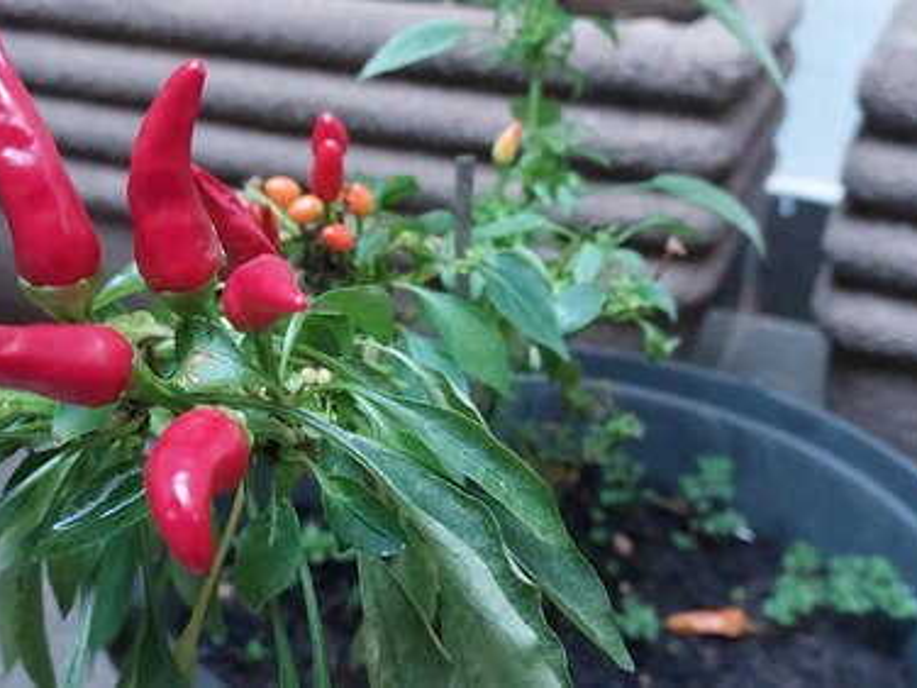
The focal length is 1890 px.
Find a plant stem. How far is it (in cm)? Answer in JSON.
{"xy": [206, 596], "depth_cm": 39.0}
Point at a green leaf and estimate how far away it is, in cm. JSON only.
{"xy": [518, 513], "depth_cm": 34.8}
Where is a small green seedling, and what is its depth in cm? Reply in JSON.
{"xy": [840, 586], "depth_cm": 50.1}
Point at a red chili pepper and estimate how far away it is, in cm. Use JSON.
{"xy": [28, 172], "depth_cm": 32.4}
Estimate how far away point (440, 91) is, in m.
0.618
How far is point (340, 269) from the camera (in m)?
0.456
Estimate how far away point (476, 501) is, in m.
0.343
